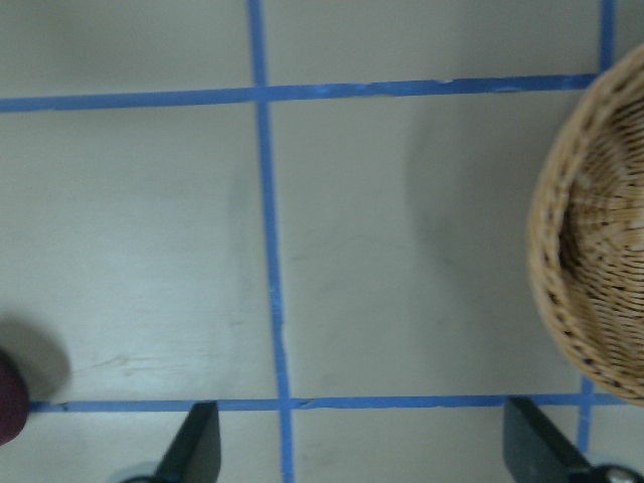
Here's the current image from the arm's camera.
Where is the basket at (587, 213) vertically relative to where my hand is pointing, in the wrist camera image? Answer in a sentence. Measured in the wrist cam image, the basket's vertical distance from the end effector's aim line is 2.3 inches up.
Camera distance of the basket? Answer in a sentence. Along the camera's viewing axis, the basket is 12.6 inches out.
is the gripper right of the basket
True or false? false
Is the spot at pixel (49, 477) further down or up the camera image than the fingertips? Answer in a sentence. In the camera image, the spot at pixel (49, 477) appears further down.
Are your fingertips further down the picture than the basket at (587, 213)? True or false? True.
